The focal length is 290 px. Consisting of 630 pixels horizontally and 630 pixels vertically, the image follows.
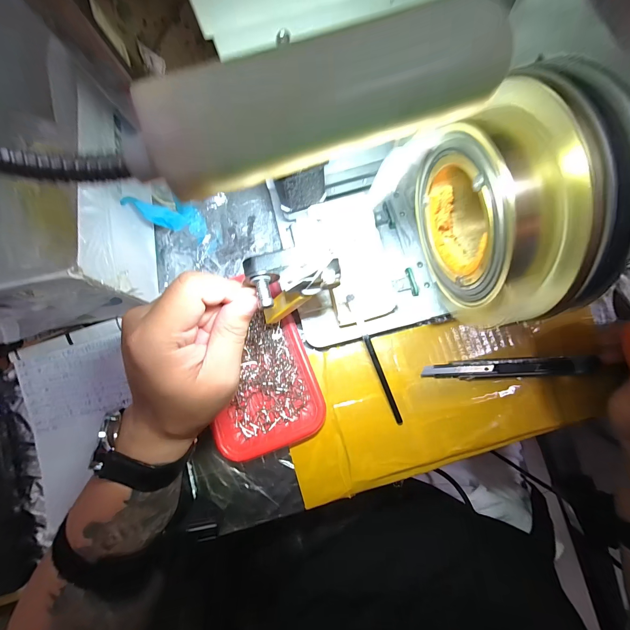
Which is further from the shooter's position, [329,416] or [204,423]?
[329,416]

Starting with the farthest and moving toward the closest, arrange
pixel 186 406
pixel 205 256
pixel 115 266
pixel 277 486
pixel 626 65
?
pixel 205 256
pixel 277 486
pixel 115 266
pixel 186 406
pixel 626 65

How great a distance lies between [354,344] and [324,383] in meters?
0.049

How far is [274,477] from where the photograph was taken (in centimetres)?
27.7

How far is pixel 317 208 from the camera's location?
0.876 feet

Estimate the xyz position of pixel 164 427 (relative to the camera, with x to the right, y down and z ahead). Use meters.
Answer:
(-0.100, 0.075, 0.196)

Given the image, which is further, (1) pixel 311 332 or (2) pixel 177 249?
(2) pixel 177 249

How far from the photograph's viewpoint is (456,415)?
27.9 cm

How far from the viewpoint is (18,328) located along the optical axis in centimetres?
22.6

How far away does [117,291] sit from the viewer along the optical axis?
0.236 m

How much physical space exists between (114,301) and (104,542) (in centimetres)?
18.0

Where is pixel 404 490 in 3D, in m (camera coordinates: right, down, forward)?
(0.115, 0.224, 0.375)

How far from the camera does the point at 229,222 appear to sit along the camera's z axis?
33.0 cm

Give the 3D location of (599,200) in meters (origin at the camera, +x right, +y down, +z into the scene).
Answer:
(0.102, -0.041, 0.105)

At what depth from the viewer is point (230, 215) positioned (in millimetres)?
331

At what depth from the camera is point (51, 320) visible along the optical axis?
0.230 m

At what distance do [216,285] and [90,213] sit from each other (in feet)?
0.427

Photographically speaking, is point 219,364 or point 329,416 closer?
point 219,364

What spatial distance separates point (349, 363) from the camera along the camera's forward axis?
0.952 ft

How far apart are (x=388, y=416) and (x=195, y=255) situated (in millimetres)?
265

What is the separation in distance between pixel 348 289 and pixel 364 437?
0.460 ft

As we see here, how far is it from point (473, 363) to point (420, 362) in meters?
0.047

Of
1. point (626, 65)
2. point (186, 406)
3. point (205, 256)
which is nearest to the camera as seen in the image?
point (626, 65)
